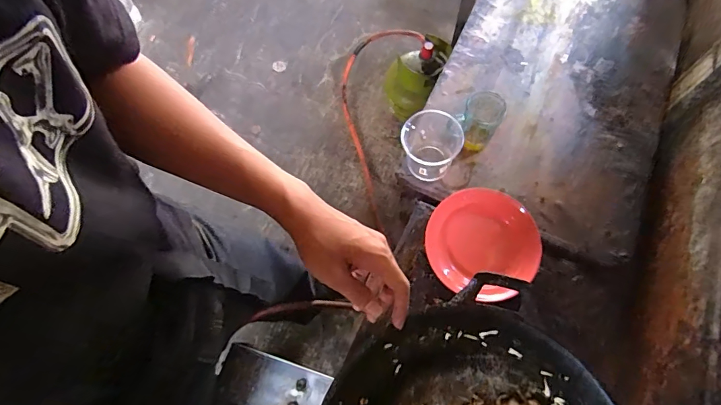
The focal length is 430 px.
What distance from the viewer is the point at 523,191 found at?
86.6cm

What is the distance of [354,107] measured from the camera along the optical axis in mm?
1621

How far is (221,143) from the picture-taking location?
1.295 feet

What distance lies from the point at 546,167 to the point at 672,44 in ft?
1.551

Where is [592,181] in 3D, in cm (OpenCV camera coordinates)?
(49.1, -4.4, 87.9)

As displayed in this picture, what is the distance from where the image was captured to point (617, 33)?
0.990m

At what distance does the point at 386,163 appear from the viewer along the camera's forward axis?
5.120 ft

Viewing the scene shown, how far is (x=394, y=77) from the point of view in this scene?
141.7 centimetres

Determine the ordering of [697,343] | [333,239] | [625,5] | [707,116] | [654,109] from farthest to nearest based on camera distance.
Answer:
[625,5]
[654,109]
[707,116]
[697,343]
[333,239]

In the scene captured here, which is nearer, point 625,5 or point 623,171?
point 623,171

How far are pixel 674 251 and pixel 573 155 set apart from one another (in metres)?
0.261

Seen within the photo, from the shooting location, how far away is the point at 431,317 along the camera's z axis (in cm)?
60.2

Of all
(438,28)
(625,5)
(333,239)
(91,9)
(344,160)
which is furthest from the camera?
(438,28)

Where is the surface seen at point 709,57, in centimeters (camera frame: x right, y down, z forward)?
(69.2, -28.7, 79.9)

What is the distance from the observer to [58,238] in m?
0.243

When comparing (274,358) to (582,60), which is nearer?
(274,358)

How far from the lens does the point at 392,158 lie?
1.550 meters

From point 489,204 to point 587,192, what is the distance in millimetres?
227

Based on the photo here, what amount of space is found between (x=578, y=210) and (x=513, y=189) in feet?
0.452

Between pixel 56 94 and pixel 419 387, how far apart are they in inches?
22.47

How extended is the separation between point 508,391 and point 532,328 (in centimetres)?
11.3

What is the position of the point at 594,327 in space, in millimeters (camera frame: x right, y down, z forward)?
(435, 231, 787)

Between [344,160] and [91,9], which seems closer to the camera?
[91,9]
